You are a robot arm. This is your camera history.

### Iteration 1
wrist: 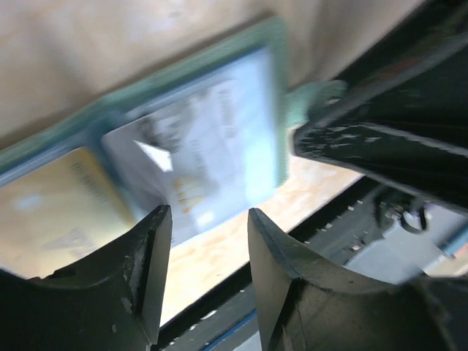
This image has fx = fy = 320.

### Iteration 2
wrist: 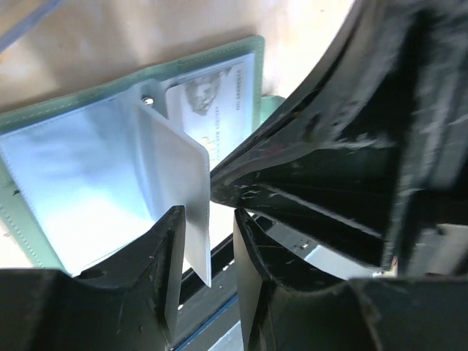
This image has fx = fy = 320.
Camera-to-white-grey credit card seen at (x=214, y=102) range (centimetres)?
17.7

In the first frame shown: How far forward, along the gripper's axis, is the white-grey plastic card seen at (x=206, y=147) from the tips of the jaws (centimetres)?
1.7

